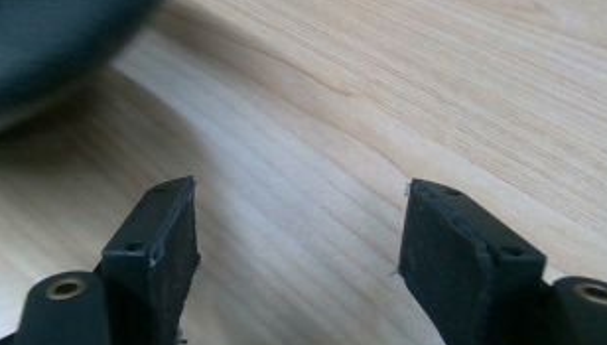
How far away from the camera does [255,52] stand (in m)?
0.171

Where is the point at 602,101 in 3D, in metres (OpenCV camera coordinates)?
(0.109, -0.026, 0.172)

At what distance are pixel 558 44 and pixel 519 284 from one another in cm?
15.1

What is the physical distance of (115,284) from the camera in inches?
2.56

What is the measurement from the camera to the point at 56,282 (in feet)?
0.205

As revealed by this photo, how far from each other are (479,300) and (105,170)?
0.377ft

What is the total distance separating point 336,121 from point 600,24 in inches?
5.00

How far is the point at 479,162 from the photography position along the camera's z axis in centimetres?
15.1

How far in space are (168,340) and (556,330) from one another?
0.200 ft

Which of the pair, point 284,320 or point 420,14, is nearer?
point 284,320

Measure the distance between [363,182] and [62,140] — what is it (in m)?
0.103

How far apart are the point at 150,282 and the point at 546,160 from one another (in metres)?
0.139

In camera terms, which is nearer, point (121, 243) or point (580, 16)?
point (121, 243)

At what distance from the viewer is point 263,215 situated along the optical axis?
0.433ft

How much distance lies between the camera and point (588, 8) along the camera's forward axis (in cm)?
20.2

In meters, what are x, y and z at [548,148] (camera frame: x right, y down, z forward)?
(0.084, -0.008, 0.157)

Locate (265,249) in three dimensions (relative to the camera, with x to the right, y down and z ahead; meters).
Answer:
(-0.012, 0.023, 0.126)

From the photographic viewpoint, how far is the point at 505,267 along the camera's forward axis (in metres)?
0.071

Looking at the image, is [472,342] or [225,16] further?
[225,16]

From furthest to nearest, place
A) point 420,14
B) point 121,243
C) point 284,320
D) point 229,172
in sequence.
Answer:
point 420,14 → point 229,172 → point 284,320 → point 121,243

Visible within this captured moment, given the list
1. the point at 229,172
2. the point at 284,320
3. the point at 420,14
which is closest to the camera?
the point at 284,320

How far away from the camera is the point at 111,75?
15.9 cm

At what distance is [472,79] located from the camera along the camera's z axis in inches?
6.79
